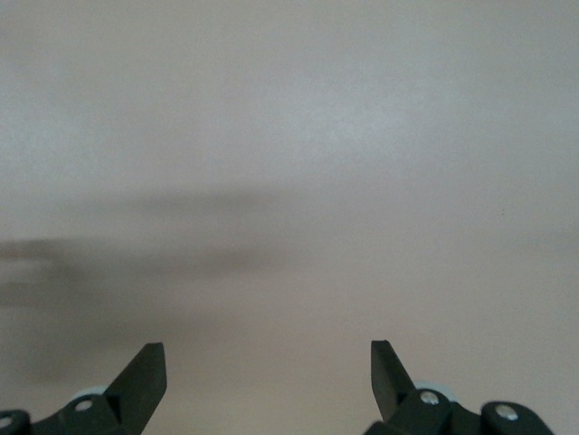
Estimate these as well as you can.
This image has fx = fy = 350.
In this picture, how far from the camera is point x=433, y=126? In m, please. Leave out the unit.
0.532
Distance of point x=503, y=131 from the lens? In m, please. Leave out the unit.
0.532
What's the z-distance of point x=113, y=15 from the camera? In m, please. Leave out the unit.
0.500
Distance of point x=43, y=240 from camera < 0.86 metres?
Yes.
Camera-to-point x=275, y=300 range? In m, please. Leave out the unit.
0.579
